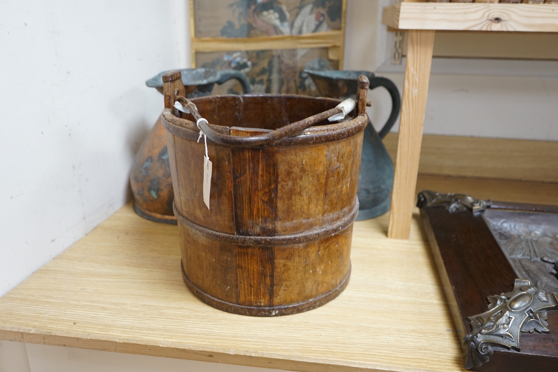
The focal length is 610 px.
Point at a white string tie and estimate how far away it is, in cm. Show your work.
Position in the image: (202, 134)
Endpoints: (200, 117), (207, 158)
Apparent size = sqrt((207 - 200)^2 + (158 - 117)^2) = 42 px
Actual size ≈ 5.8 cm
Distance = focal length * actual size / apparent size = 610 * 5.8 / 42 = 84.2 cm
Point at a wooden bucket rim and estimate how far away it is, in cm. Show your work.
Position in the image: (298, 139)
Endpoints: (162, 122), (363, 127)
Apparent size = sqrt((363 - 162)^2 + (127 - 122)^2) = 201 px
Actual size ≈ 29.1 cm
Distance = focal length * actual size / apparent size = 610 * 29.1 / 201 = 88.3 cm
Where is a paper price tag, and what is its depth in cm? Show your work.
Position in the image: (207, 179)
Endpoints: (207, 156), (207, 208)
Apparent size = 208 - 156 = 52 px
Actual size ≈ 7.4 cm
Distance = focal length * actual size / apparent size = 610 * 7.4 / 52 = 86.8 cm
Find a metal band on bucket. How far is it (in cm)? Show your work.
Position in the image: (269, 240)
Endpoints: (179, 221), (353, 221)
Apparent size = 353 - 179 = 174 px
Actual size ≈ 26.2 cm
Distance = focal length * actual size / apparent size = 610 * 26.2 / 174 = 91.9 cm
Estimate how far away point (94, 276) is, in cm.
106.5
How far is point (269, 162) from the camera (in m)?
0.853
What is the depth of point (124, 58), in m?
1.300
